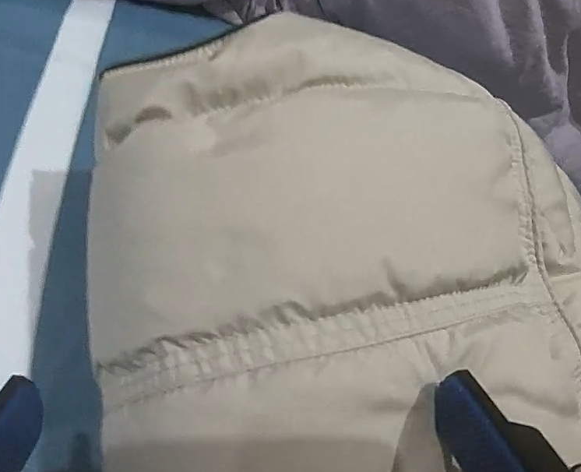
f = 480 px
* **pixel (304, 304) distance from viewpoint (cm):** 12.0
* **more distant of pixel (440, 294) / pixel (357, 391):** pixel (440, 294)
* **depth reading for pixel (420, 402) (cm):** 11.5
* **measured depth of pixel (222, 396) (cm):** 10.7
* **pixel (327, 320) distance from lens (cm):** 12.0
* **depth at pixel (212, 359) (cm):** 11.2
